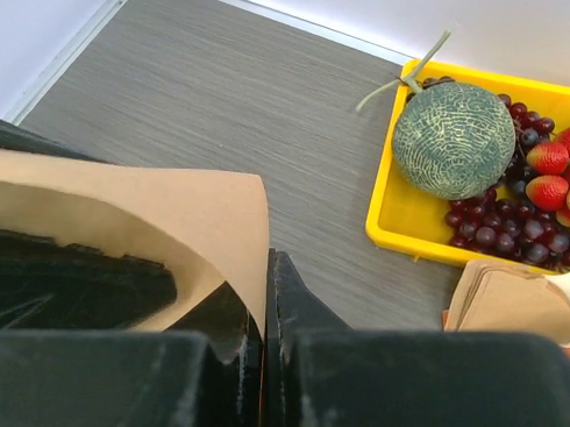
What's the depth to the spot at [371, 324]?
19.9 in

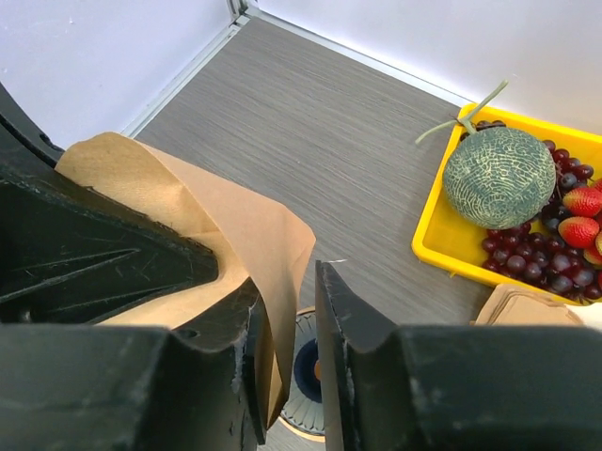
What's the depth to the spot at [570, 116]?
20.8 in

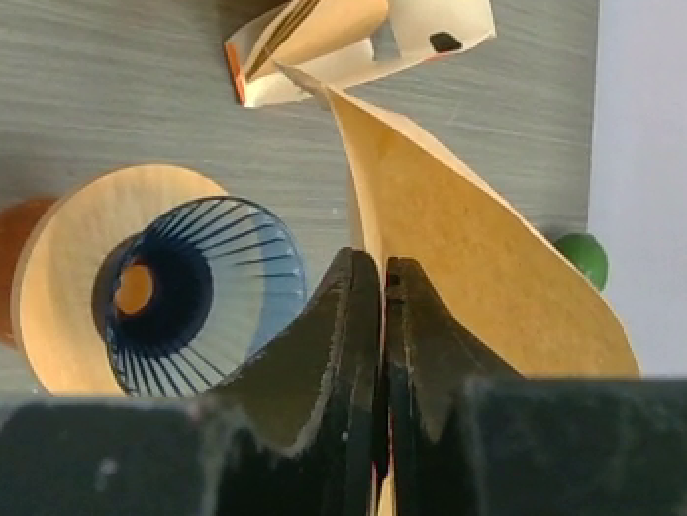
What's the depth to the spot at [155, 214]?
14.2 in

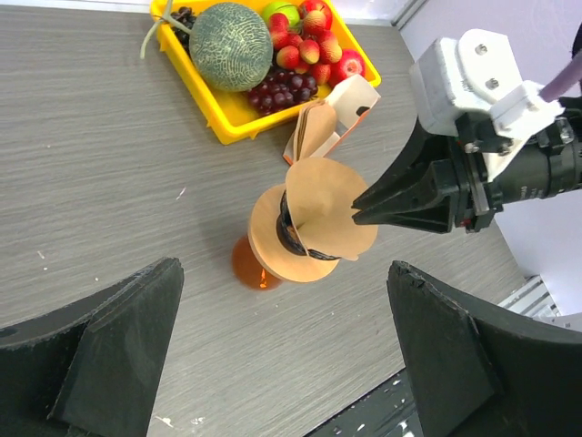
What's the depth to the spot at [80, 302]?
3.7 in

